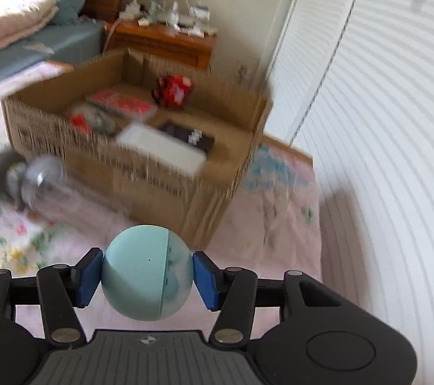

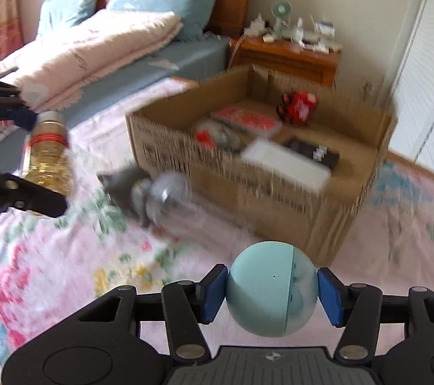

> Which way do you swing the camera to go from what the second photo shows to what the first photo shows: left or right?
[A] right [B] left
A
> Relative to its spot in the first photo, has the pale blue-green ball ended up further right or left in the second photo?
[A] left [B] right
B
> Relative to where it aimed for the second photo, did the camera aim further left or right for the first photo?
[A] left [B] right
B
